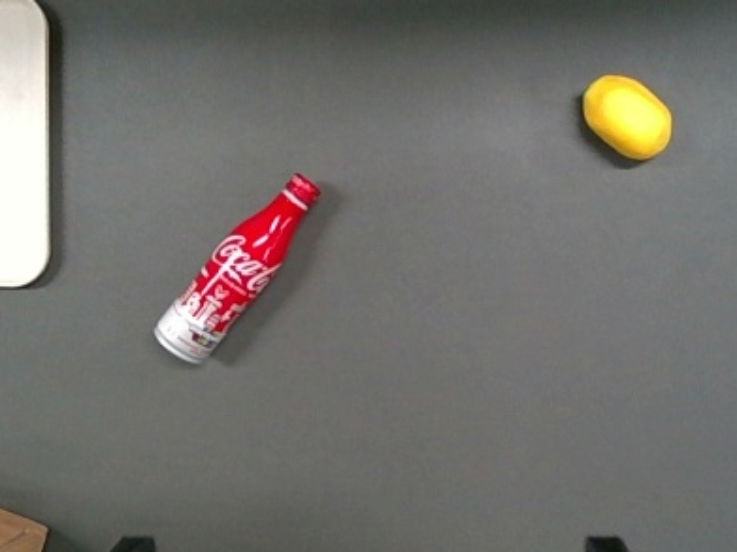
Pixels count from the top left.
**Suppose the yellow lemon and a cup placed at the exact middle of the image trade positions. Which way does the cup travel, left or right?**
right

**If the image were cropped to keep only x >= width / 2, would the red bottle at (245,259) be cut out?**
yes

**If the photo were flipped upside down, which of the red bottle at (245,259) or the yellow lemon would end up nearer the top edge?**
the red bottle

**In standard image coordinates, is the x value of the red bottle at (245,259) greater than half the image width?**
no

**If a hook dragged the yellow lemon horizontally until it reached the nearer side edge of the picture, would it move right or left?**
right

